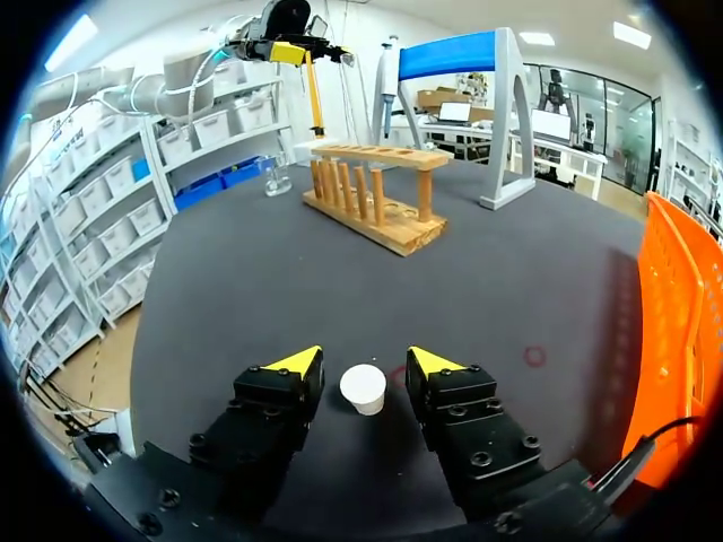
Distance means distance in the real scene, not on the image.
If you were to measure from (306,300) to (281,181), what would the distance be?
0.354 m

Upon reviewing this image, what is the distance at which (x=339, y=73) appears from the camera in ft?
6.720

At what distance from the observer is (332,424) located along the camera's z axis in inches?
4.18

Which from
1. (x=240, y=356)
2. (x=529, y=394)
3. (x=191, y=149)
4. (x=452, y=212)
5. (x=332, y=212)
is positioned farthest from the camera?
(x=191, y=149)

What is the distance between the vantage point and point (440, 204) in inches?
12.13

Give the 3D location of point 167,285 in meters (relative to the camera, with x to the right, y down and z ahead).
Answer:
(-0.268, 0.028, 0.238)

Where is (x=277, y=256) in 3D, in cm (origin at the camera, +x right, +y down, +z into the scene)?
(-10.0, -0.8, 25.4)

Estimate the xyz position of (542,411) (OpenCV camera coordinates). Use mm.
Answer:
(97, 81, 84)

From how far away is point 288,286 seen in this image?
208 millimetres

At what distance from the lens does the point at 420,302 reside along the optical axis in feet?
0.563

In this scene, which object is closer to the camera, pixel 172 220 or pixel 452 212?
pixel 452 212

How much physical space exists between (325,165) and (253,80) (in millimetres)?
1848

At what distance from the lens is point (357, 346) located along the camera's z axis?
0.485ft

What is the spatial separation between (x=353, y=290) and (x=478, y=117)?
3.488 m

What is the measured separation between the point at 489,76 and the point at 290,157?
479.3cm

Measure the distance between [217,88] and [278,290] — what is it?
6.478 ft

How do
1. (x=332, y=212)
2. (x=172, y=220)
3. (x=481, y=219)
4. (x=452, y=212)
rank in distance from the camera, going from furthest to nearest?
1. (x=172, y=220)
2. (x=332, y=212)
3. (x=452, y=212)
4. (x=481, y=219)

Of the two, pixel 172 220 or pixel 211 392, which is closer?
pixel 211 392

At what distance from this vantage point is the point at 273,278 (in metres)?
0.222

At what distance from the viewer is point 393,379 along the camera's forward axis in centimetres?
12.4

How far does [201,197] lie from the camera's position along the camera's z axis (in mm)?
1438

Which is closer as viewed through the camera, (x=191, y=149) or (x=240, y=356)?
(x=240, y=356)

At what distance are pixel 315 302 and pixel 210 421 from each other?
125 millimetres
